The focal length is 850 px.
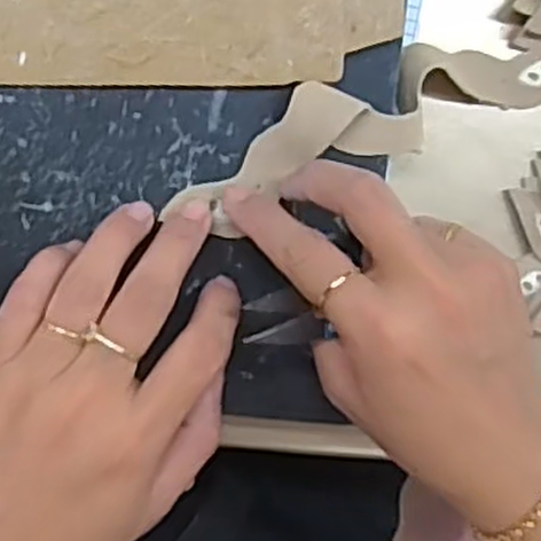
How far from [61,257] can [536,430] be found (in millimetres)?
181

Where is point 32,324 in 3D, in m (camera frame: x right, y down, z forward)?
(-0.083, 0.018, 0.298)

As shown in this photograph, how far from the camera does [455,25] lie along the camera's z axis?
1.204 ft

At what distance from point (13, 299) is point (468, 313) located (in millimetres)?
158

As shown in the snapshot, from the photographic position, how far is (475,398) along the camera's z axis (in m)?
0.303

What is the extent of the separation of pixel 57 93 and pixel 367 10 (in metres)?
0.125

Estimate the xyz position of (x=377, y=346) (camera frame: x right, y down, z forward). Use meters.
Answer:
(0.035, 0.024, 0.293)

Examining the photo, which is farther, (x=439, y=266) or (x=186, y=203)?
(x=186, y=203)

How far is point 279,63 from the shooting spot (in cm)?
32.6

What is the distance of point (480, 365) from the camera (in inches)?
11.78

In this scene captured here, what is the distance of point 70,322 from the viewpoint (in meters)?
0.293

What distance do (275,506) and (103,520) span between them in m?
0.152

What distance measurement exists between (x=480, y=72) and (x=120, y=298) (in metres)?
0.187

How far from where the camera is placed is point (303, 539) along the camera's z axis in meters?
0.436

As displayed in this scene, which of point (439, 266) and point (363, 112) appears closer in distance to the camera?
point (439, 266)

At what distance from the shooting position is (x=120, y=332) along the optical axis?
0.296 metres

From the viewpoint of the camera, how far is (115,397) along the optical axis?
29.5 centimetres

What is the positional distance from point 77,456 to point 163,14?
161 mm

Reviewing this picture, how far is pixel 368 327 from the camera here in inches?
11.54

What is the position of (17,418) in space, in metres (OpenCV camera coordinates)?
(-0.085, 0.049, 0.294)
